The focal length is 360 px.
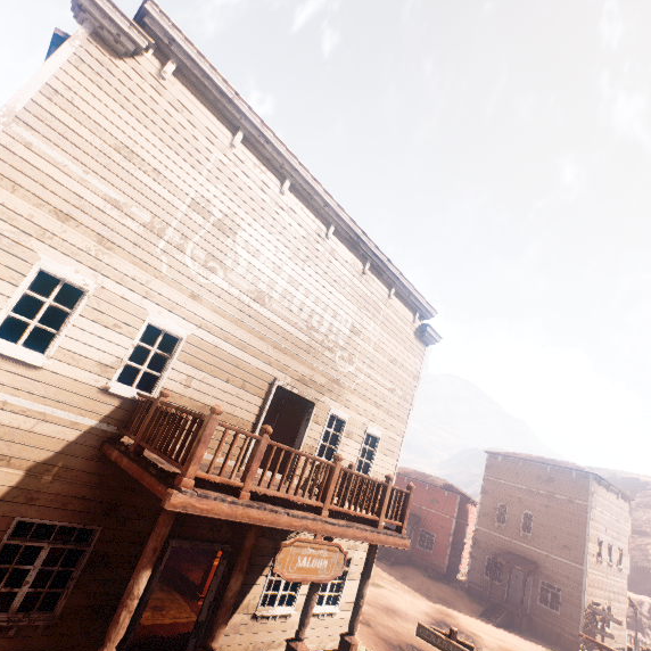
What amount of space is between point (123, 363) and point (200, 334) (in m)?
1.70

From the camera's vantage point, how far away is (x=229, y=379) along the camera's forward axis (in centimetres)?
891

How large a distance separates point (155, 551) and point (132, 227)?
5788mm

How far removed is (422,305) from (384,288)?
2.39 metres

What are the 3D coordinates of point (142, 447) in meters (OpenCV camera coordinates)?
(-3.12, 2.09, 6.35)

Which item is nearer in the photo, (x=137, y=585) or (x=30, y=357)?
(x=137, y=585)

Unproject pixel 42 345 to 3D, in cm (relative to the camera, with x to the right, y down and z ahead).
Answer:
(-533, 37, 698)

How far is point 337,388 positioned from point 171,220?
265 inches

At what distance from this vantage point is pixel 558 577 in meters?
24.9

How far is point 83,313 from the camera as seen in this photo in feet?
22.4

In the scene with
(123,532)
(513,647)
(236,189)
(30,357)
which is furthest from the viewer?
(513,647)

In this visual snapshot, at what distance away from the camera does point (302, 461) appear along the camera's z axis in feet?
34.5

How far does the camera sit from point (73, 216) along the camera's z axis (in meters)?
6.69

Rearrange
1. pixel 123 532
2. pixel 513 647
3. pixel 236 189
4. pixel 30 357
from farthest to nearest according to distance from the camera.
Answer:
pixel 513 647 > pixel 236 189 > pixel 123 532 > pixel 30 357

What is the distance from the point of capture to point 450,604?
2464cm

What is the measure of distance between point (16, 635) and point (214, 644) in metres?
3.42

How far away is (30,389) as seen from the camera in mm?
6286

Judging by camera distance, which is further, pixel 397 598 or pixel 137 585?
pixel 397 598

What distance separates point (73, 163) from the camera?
264 inches

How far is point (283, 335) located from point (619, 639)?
35.1 meters

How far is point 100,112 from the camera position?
7.00 meters

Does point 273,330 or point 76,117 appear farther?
point 273,330

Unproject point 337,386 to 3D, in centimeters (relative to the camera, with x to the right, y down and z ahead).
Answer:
(39, 192, 1157)
